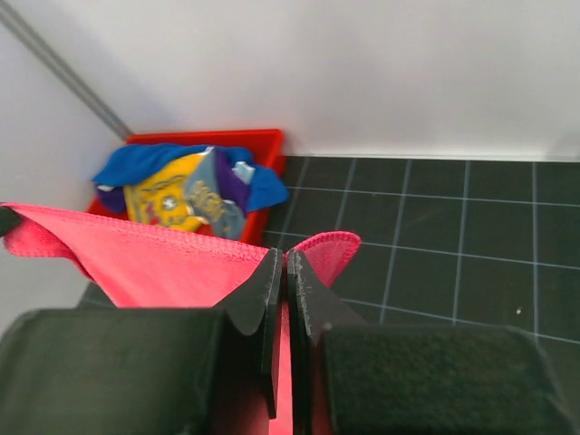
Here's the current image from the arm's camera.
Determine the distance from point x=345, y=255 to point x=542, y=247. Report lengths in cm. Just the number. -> 51.3
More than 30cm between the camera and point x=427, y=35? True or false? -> True.
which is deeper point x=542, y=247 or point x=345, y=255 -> point x=542, y=247
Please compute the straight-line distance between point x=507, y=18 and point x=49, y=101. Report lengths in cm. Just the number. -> 83.3
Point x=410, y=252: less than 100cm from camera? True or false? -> True.
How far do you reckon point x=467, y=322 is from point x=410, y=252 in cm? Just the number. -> 13.7
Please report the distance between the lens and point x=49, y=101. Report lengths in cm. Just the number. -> 73.5
